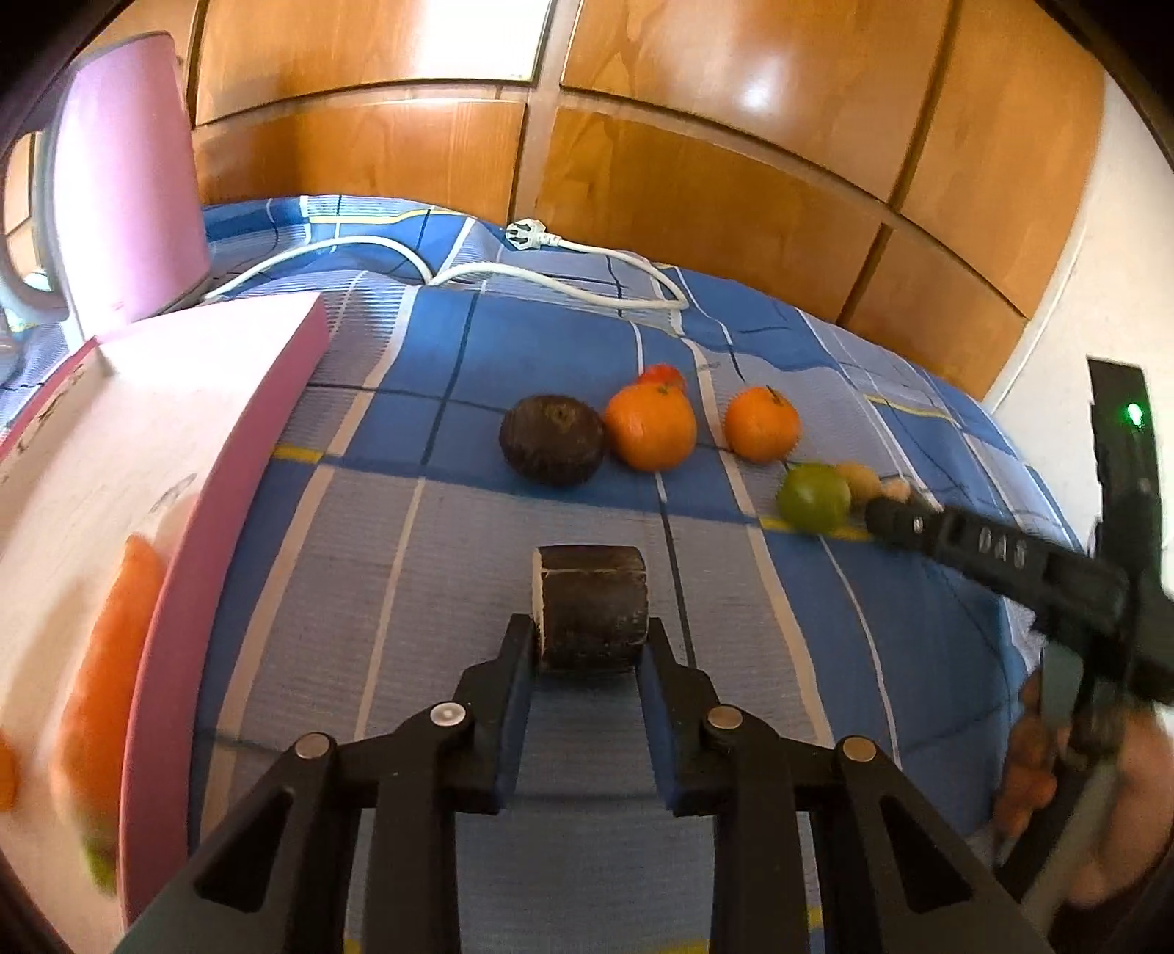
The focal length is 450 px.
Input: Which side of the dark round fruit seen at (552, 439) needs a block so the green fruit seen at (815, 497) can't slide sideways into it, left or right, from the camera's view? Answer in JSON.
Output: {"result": "right"}
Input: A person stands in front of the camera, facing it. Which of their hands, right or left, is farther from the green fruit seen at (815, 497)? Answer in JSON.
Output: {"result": "right"}
